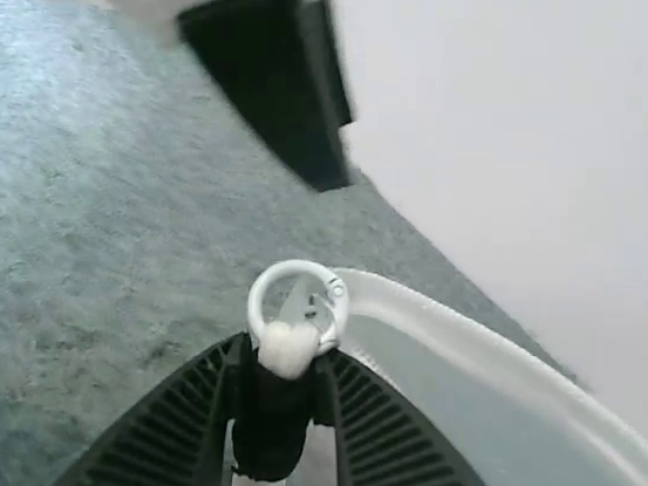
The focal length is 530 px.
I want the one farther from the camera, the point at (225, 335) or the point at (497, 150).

Farther: the point at (497, 150)

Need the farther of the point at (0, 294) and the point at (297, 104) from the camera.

My answer is the point at (0, 294).

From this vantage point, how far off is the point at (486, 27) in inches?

20.1 in.

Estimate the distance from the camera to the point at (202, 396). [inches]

4.1 in.

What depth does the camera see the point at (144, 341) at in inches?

About 12.6 in.

